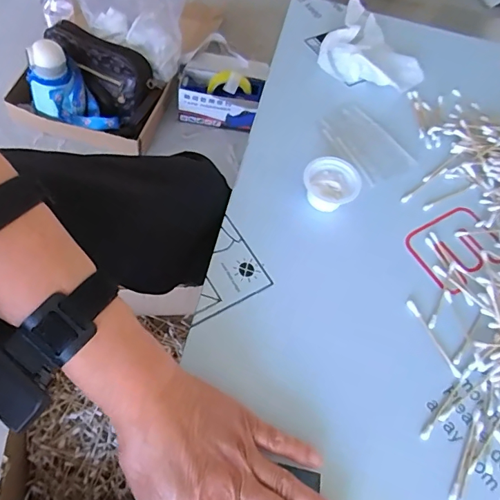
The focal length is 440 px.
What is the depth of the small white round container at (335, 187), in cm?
42.5
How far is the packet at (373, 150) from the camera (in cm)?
47.9
